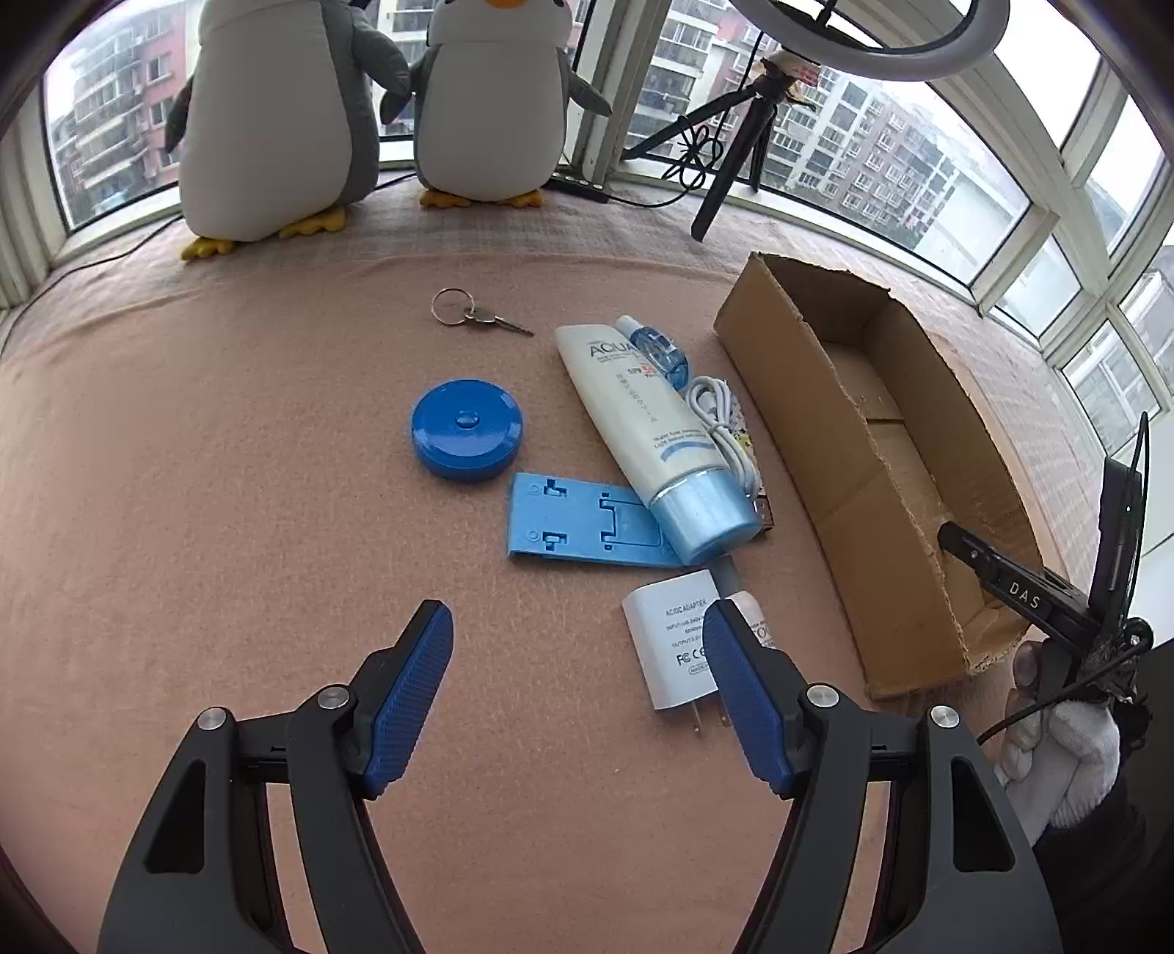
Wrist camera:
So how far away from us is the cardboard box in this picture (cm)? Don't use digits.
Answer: Seventeen centimetres
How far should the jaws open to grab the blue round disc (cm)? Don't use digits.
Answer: Five centimetres
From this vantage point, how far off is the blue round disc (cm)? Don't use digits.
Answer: Nineteen centimetres
